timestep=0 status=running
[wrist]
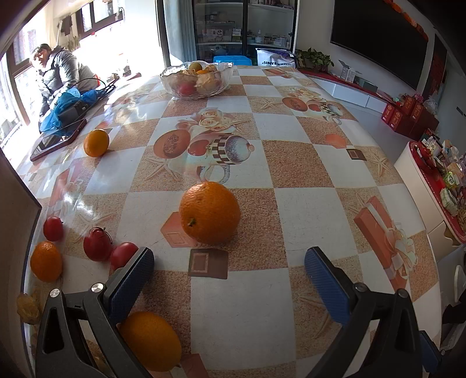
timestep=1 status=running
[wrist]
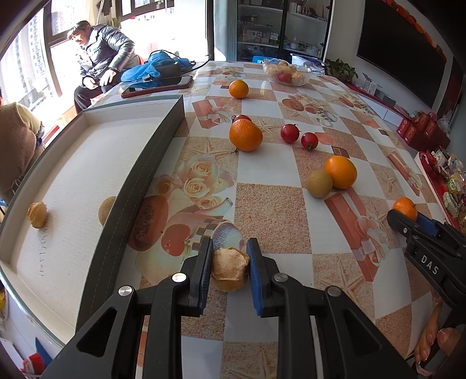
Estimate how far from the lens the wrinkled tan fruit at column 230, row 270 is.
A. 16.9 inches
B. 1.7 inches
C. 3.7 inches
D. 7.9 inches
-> C.
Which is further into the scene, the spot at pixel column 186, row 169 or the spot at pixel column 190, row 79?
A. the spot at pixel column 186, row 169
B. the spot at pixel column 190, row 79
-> B.
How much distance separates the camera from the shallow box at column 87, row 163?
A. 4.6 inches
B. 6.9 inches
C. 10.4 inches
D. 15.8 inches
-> B.
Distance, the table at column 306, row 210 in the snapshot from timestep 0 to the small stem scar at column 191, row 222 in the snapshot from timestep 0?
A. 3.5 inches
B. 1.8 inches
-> A.
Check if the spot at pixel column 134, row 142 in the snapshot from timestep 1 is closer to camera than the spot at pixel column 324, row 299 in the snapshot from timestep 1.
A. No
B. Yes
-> A.
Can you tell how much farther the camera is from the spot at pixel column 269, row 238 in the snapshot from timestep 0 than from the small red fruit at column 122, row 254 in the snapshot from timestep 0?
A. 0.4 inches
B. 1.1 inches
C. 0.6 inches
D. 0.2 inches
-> B.
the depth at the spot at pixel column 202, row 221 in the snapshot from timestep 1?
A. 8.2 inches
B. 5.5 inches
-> B.
